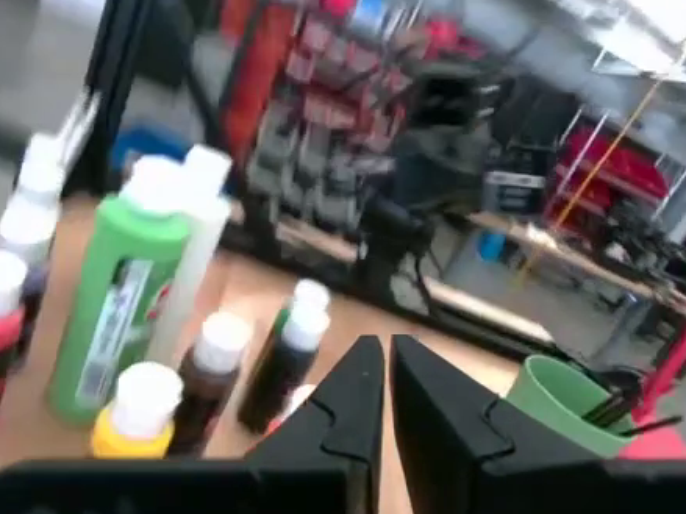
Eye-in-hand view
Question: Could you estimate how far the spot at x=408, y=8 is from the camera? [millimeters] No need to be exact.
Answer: About 2016 millimeters.

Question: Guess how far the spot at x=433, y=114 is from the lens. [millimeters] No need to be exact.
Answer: About 433 millimeters.

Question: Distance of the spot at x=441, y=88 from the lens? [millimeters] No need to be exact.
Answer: About 425 millimeters.

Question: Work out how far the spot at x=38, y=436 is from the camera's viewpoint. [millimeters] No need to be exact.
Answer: About 279 millimeters.

